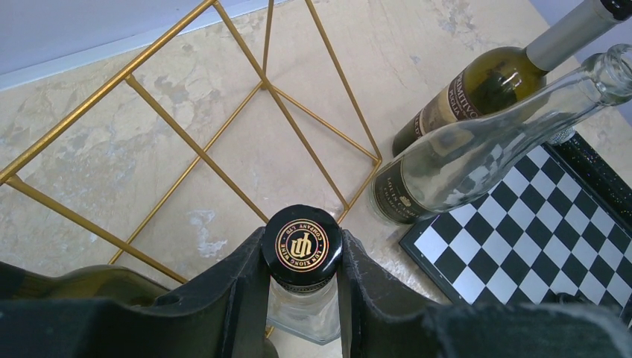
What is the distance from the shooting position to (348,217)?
0.424m

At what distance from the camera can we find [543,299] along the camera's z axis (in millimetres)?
431

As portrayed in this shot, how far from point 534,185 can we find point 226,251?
1.506 ft

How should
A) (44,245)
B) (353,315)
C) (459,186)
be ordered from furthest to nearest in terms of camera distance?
(44,245)
(459,186)
(353,315)

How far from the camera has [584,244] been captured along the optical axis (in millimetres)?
474

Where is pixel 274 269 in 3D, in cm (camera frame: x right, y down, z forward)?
(-1.7, 3.2, 11.8)

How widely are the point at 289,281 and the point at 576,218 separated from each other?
0.545 m

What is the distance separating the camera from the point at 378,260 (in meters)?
0.417

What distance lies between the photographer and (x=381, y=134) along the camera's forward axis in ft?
1.552

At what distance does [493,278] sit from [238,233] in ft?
1.108

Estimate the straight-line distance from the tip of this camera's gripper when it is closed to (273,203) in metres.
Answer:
0.265

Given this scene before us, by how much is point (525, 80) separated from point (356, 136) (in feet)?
0.745

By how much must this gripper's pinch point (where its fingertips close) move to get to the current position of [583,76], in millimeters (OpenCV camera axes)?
(158, -84, 32)

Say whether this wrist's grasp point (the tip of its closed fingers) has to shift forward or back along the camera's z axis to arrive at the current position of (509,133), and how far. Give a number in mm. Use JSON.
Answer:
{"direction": "forward", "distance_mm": 84}

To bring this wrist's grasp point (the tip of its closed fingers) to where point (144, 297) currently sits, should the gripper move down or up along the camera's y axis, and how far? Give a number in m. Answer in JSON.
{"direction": "down", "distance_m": 0.051}

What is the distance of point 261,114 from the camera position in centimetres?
44.0

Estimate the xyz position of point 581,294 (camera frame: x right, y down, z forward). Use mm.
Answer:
(368, 159, 446)

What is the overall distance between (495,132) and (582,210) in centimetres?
38.1

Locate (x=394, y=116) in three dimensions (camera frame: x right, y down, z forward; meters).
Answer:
(0.112, -0.099, 0.489)

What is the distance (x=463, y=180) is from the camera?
27.8cm

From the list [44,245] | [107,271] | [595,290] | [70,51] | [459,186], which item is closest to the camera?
[107,271]

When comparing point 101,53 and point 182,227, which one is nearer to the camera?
point 182,227

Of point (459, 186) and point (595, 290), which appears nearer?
point (459, 186)

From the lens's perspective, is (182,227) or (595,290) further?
(595,290)

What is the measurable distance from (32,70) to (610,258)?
84.4cm

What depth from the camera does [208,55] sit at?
44.8 centimetres

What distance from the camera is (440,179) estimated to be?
0.293 metres
